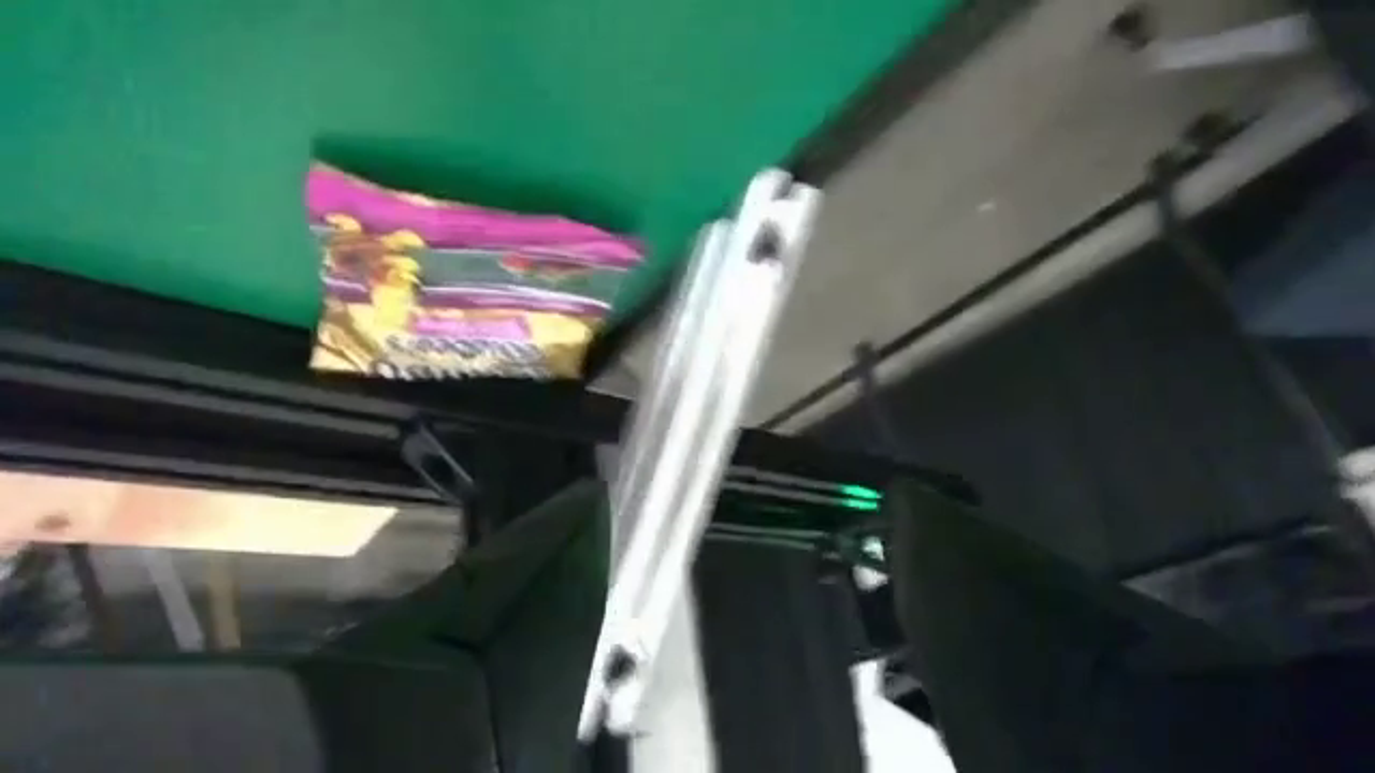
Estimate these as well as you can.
To shift a digital zoom from framing the packet at pixel (x=469, y=288) to framing the silver bracket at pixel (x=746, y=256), which horizontal direction must the view pan in the image, right or left? -> right
If the silver bracket got shoved away from the packet at pixel (x=469, y=288), would it move to the right from the camera's view? -> yes
